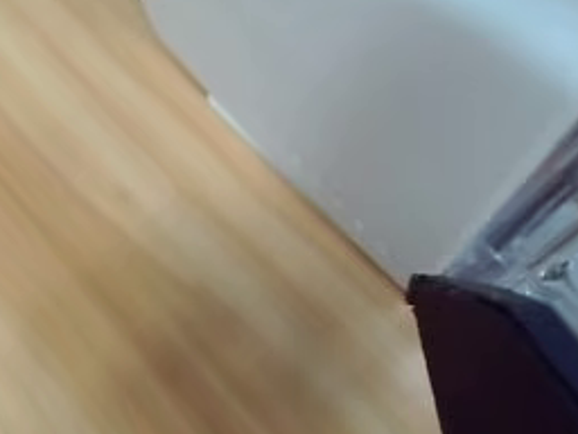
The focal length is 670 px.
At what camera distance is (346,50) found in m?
0.201

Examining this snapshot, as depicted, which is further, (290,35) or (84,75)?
(84,75)

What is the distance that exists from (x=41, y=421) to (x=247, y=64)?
158mm

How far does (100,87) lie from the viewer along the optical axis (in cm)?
30.7

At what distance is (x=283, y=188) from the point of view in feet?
0.963

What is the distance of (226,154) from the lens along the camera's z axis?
298mm

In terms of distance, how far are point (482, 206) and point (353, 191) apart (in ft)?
0.204

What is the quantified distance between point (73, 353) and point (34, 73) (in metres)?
0.134

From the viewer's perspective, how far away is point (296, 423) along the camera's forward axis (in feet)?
0.840

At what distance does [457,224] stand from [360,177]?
0.133 feet

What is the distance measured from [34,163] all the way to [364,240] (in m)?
0.146

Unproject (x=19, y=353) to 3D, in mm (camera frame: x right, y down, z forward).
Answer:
(-110, 55, 258)

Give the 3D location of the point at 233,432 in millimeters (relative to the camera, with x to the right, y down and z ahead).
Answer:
(-20, 83, 253)

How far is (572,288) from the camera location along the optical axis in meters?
0.215

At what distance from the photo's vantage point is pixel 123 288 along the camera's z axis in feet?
0.893

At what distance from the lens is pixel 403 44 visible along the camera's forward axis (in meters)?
0.181

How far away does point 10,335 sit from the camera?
0.261 m

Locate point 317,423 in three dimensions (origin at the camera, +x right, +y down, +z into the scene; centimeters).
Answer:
(1.2, 7.9, 25.7)

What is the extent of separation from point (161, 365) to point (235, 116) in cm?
11.0
